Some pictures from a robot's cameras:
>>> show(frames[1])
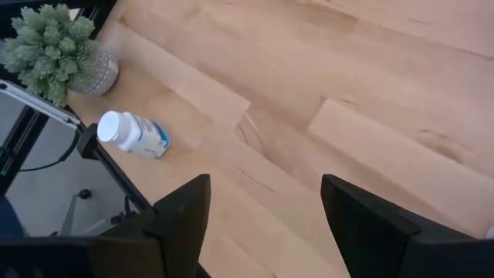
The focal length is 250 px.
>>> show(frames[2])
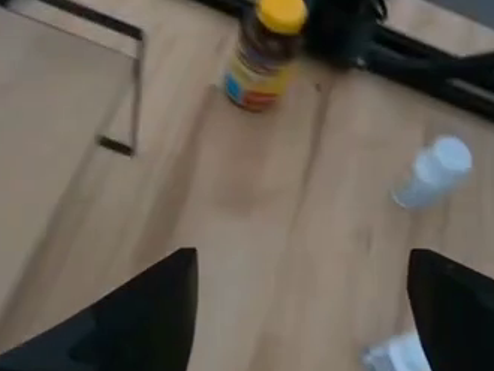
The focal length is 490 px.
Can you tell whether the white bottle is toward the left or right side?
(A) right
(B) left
(A) right

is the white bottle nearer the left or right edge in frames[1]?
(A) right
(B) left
(B) left

